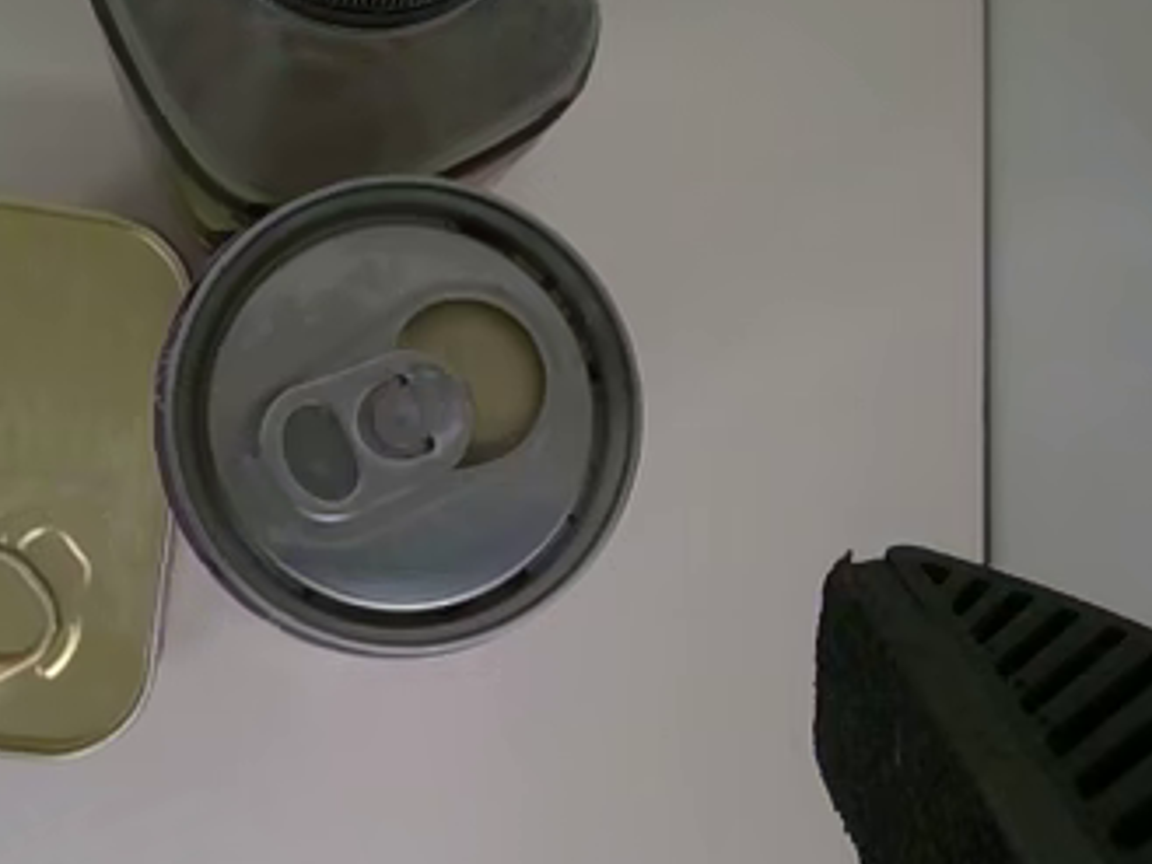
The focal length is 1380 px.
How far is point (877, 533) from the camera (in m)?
0.326
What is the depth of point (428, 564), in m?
0.159
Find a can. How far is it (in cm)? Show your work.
Pixel: (250, 480)
Opposite edges: (162, 416), (639, 416)
Span in the image = 639 - 162 = 477 px
Real span: about 5.5 cm
Distance from the camera = focal length * real span / span in the image = 1380 * 5.5 / 477 = 15.9 cm
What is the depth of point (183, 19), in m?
0.174
